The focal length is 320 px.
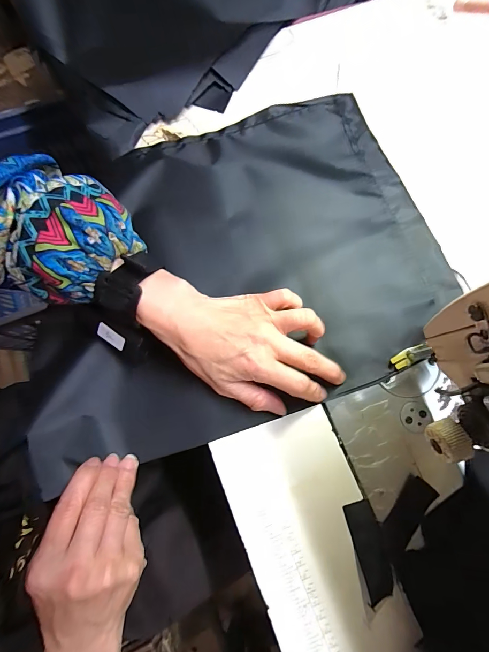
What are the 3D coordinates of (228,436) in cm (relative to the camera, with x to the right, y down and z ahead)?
(-1.5, 9.9, 28.6)

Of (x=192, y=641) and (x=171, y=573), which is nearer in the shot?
(x=171, y=573)

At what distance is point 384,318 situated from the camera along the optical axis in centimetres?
30.5

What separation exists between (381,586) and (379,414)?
134 mm

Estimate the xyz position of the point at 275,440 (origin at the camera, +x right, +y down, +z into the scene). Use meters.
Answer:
(0.027, 0.102, 0.282)

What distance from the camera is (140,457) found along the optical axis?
11.65 inches

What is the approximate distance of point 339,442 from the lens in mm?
284

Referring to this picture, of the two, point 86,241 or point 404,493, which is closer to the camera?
point 86,241

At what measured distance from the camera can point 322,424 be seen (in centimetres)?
28.6

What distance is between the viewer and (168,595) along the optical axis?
0.401m

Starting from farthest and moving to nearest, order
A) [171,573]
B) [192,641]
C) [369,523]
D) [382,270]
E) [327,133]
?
[192,641] → [171,573] → [327,133] → [382,270] → [369,523]

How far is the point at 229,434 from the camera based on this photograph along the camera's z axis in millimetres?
286

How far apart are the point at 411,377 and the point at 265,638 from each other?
0.872 metres

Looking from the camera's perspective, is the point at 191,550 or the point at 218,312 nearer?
the point at 218,312

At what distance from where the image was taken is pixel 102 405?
29.8 cm

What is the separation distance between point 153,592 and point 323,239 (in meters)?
0.468

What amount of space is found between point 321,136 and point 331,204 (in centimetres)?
8.7

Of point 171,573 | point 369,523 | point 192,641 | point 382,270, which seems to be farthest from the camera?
point 192,641

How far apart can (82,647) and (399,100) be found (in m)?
0.690

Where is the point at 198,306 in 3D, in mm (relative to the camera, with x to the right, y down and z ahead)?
(-39, -16, 267)

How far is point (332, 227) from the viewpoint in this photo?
1.073 feet

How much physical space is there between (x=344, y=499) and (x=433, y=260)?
23.6 centimetres

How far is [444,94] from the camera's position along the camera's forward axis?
0.447 meters
